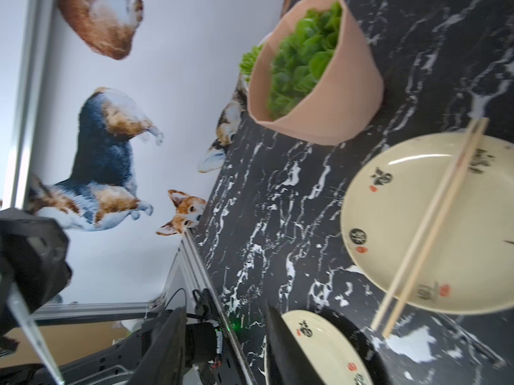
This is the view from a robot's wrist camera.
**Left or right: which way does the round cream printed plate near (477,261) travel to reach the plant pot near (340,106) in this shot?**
Left.

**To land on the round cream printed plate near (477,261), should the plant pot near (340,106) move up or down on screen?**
Down.

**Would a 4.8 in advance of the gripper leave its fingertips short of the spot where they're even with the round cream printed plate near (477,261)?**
No.

